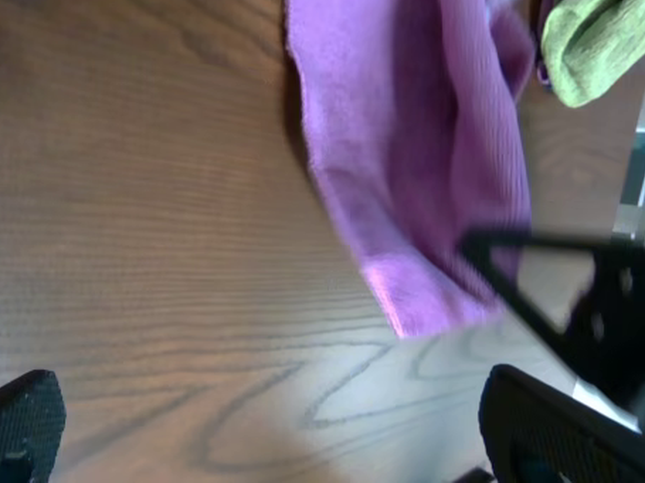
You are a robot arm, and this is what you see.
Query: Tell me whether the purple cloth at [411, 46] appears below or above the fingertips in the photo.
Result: Above.
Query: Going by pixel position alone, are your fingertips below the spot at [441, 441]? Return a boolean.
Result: False.
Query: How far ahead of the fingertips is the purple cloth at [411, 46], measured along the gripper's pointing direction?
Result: 27.3 centimeters.
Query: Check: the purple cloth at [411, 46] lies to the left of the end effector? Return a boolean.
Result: False
